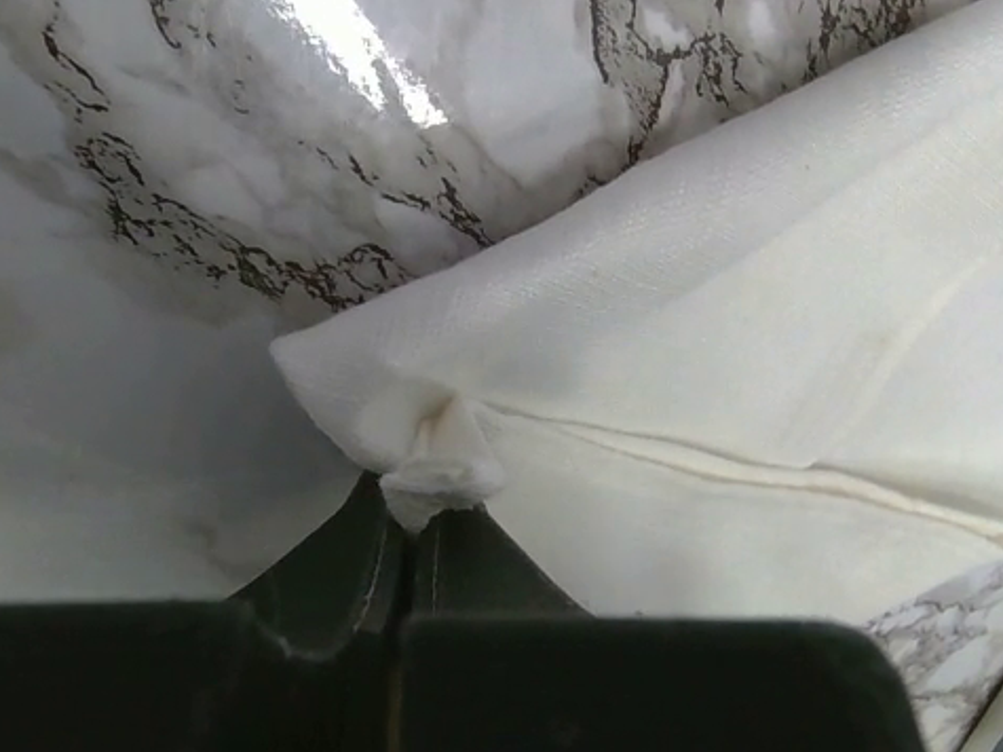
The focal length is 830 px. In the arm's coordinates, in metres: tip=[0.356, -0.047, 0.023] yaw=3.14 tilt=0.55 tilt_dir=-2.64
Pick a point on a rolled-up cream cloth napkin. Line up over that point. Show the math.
Rolled-up cream cloth napkin: pixel (776, 379)
Spot straight below the gripper: (406, 436)
Error right in the picture ≈ 0.093 m
Error up in the picture ≈ -0.017 m (measured in the arm's xy plane; from this camera angle, the point appears above the landing spot)
Picture right, in the arm's axes = (cos(yaw), sin(yaw)) = (cos(3.14), sin(3.14)) = (-1.000, 0.002)
Picture up, in the arm's axes = (-sin(yaw), cos(yaw)) = (-0.002, -1.000)
Move = error right × picture right + error up × picture up = 0.093 × (-1.000, 0.002) + (-0.017) × (-0.002, -1.000) = (-0.093, 0.017) m
New position = tip + move = (0.356, -0.047) + (-0.093, 0.017) = (0.263, -0.030) m
Distance to move = √((-0.093)² + 0.017²) = 0.095 m
Already lined up (within 0.02 m)? 0.095 ≥ 0.02, so no
